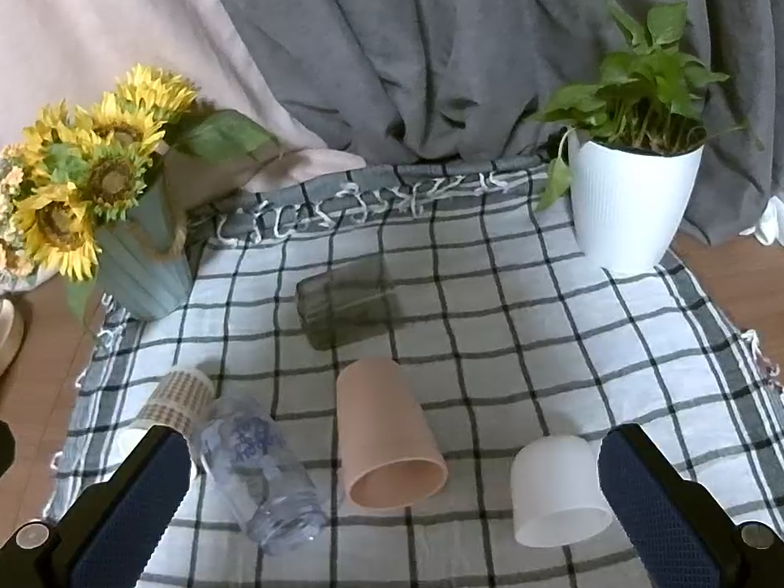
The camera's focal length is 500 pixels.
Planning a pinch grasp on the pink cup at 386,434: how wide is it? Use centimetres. 6.9 cm.
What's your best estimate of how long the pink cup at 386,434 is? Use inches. 4.7 in.
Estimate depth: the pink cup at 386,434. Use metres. 0.337 m.
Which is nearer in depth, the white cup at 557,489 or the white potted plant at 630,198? The white cup.
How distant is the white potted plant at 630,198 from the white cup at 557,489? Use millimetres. 274 mm.
